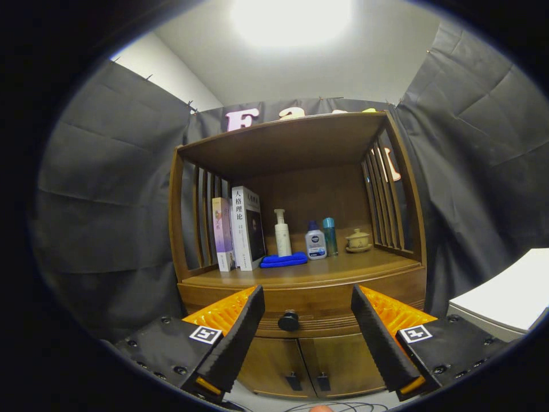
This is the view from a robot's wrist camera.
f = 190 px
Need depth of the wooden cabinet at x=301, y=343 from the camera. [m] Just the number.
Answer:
0.28
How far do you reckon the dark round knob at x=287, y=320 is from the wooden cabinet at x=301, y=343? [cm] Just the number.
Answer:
10
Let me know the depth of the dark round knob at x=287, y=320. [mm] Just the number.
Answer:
263
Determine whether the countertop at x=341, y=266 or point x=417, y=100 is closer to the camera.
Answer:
countertop at x=341, y=266
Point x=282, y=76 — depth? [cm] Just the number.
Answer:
227
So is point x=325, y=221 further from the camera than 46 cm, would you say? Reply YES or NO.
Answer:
YES
